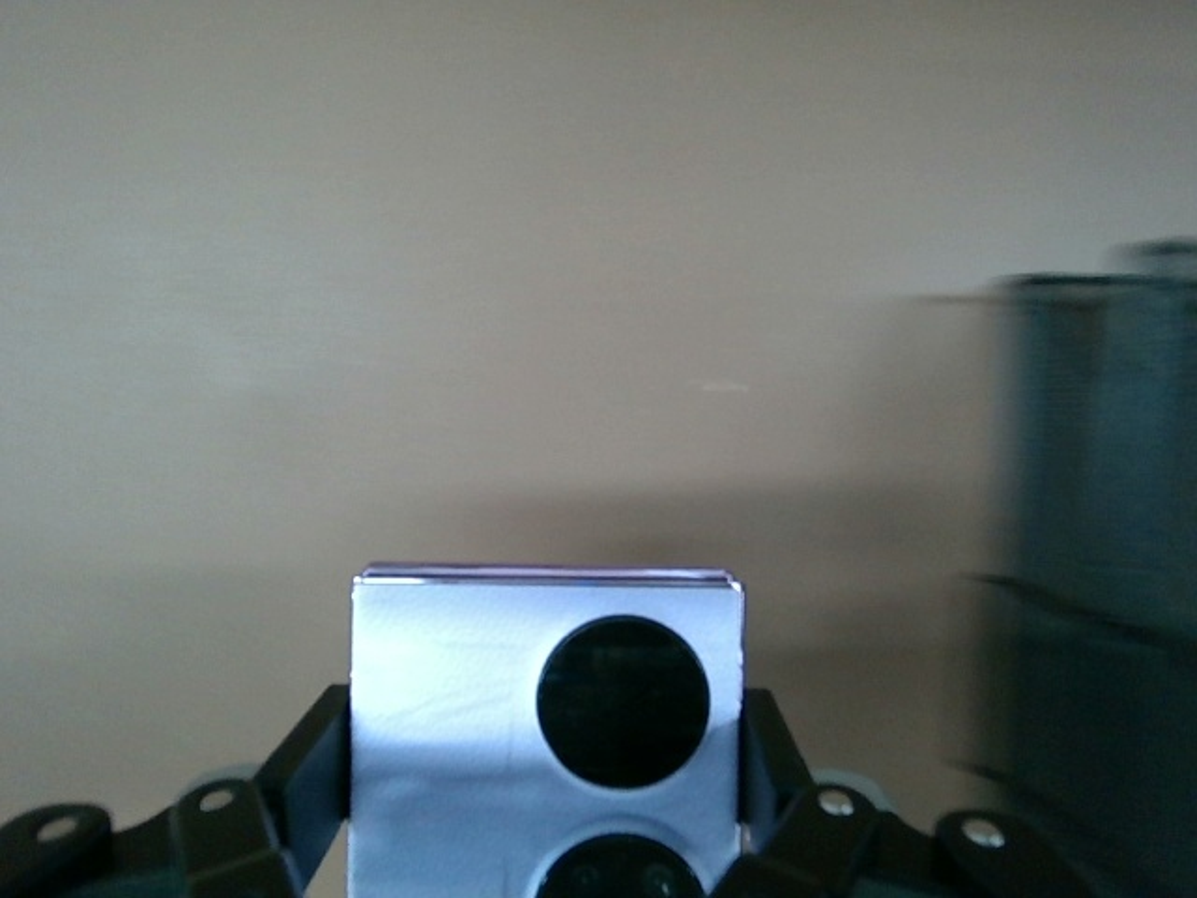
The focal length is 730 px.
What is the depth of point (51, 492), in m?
0.27
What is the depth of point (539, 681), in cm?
13.5
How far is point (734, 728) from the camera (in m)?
0.13
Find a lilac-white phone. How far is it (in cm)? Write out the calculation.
Location: (547, 719)
Edge pixels: (352, 730), (737, 735)
Apparent span = √((737 - 352)² + (735 - 730)²) = 385 px
Real span ≈ 7.2 cm
Depth = focal length · real span / apparent span = 730 · 7.2 / 385 = 13.7 cm
